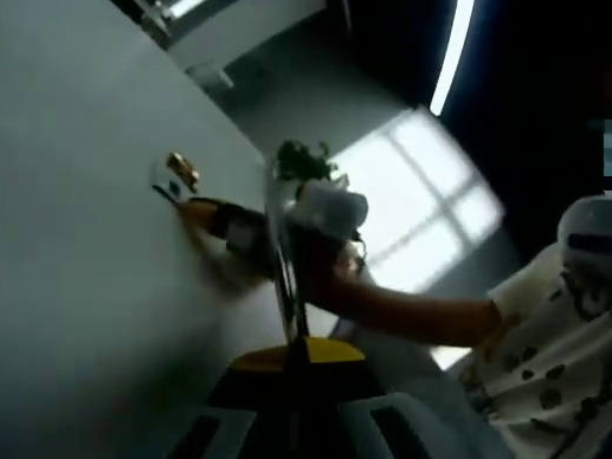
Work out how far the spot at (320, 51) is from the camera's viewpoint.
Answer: 291.9 cm.
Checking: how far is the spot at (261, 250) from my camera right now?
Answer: 24.8 cm.
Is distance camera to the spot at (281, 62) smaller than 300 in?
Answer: Yes.
